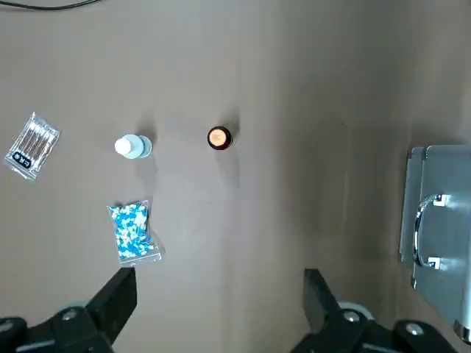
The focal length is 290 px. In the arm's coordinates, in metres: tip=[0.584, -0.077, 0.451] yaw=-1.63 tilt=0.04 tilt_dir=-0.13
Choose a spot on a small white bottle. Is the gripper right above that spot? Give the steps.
Small white bottle: pixel (131, 146)
Where the gripper would land: (235, 186)
Offset right in the picture: about -0.188 m
Offset up in the picture: about 0.082 m
Picture right, in the arm's axes = (cos(yaw), sin(yaw)) = (cos(-1.63), sin(-1.63)) = (-0.059, -0.998)
Picture up, in the arm's axes = (-sin(yaw), cos(yaw)) = (0.998, -0.059)
Move = offset right * picture right + offset up * picture up = -0.188 * (-0.059, -0.998) + 0.082 * (0.998, -0.059) = (0.093, 0.183) m
Goal = tip + move = (0.584, -0.077) + (0.093, 0.183) = (0.677, 0.106) m
Distance to move = sqrt(0.093^2 + 0.183^2) = 0.205 m
Lined up (within 0.02 m)? 0.205 >= 0.02, so no
